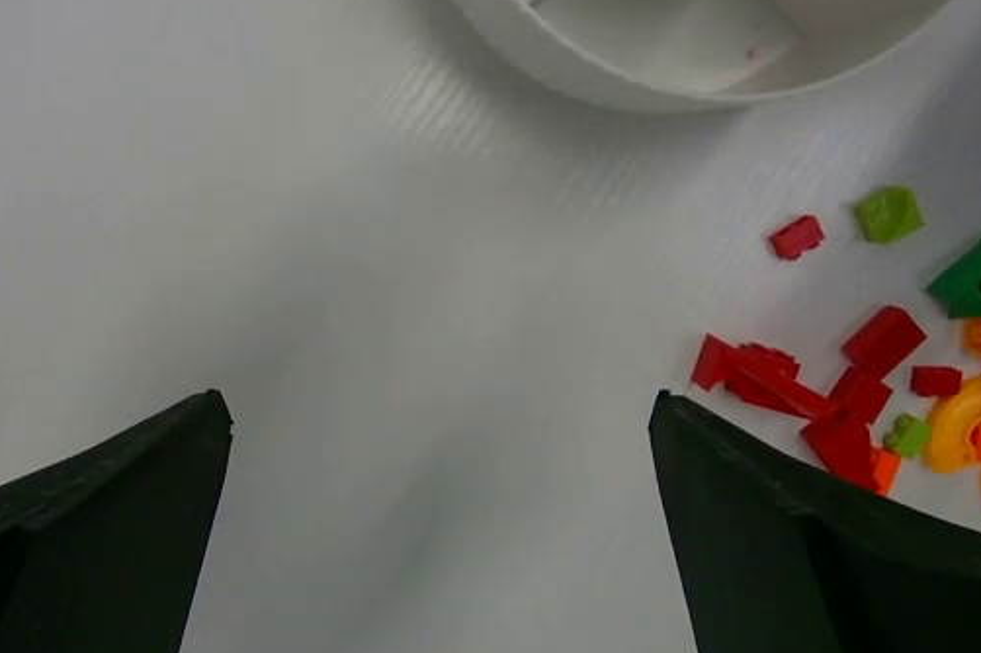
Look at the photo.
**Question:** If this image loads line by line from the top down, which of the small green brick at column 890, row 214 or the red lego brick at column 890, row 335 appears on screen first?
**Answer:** the small green brick

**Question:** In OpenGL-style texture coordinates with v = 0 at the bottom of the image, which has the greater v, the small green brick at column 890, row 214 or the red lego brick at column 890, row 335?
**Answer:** the small green brick

